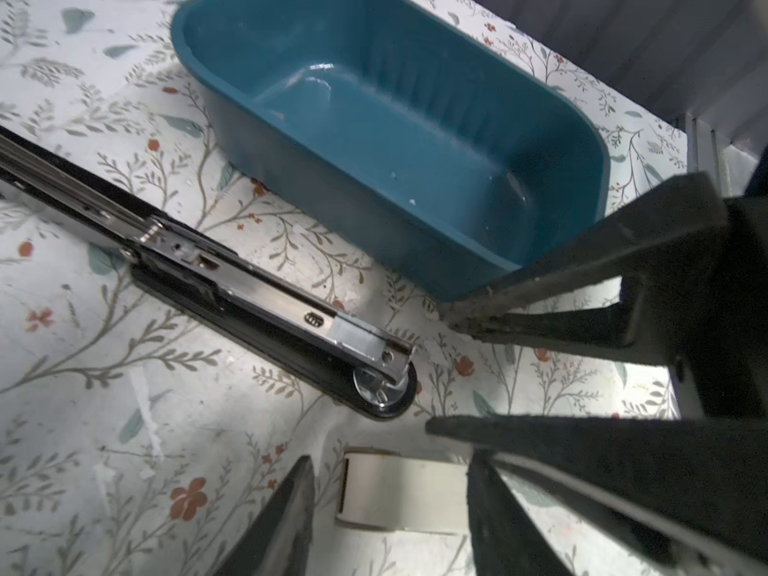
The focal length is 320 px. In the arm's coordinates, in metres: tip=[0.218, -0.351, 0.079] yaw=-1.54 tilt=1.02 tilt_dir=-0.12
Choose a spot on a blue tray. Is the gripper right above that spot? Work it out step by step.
Blue tray: pixel (419, 145)
Spot straight below the gripper: (364, 479)
Error right in the image ≈ 0.042 m
Error up in the image ≈ 0.221 m
Image right, in the arm's axes = (cos(yaw), sin(yaw)) = (cos(-1.54), sin(-1.54)) = (0.031, -1.000)
Image up, in the arm's axes = (-sin(yaw), cos(yaw)) = (1.000, 0.031)
Move = error right × image right + error up × image up = 0.042 × (0.031, -1.000) + 0.221 × (1.000, 0.031) = (0.222, -0.035) m
Target = tip + move = (0.218, -0.351) + (0.222, -0.035) = (0.440, -0.386) m
Distance to move = √(0.222² + (-0.035)²) = 0.225 m
Lined up (within 0.02 m)? 0.225 ≥ 0.02, so no
